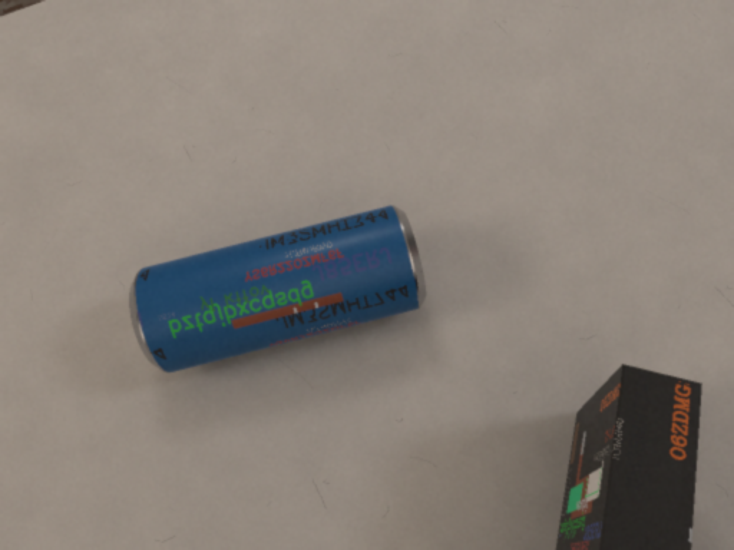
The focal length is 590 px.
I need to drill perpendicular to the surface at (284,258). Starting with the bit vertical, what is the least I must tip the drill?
roughly 2°

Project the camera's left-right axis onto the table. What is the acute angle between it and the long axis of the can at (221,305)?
roughly 13°

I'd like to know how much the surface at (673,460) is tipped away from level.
roughly 0°

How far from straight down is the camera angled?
roughly 27°

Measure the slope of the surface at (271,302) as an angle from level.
roughly 39°

